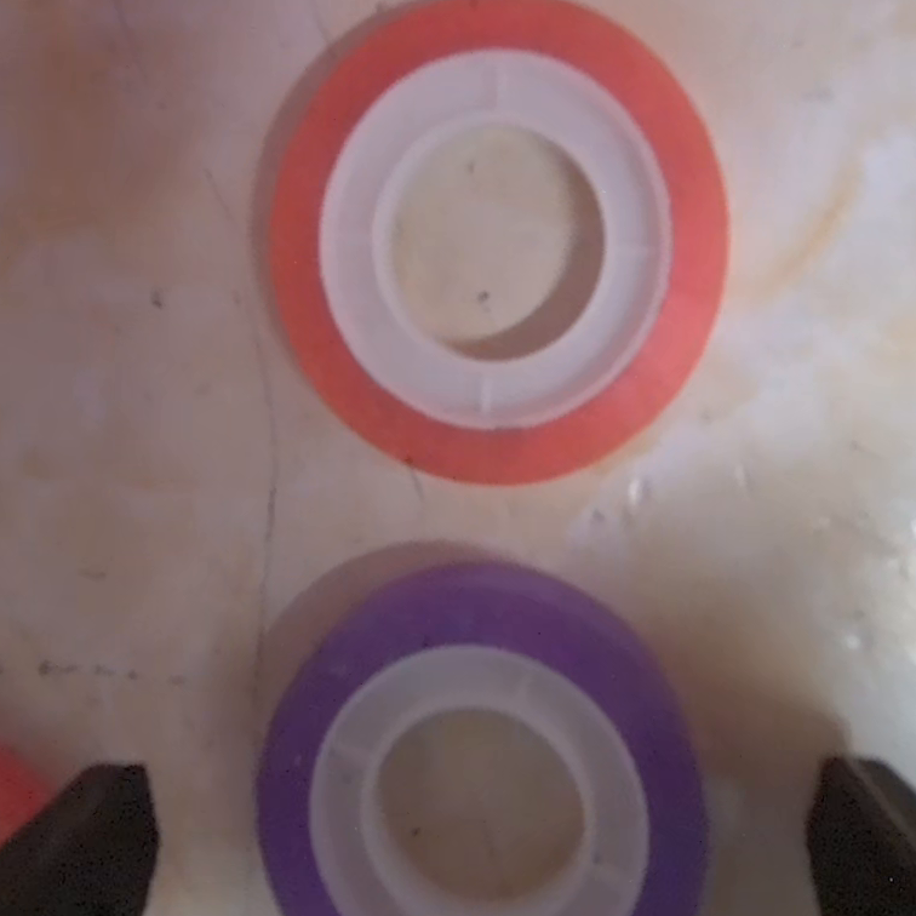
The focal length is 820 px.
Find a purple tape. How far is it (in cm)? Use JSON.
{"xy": [508, 607], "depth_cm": 9.6}
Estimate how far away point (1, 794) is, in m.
0.106
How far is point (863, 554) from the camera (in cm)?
9.5
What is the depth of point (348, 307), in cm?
9.4
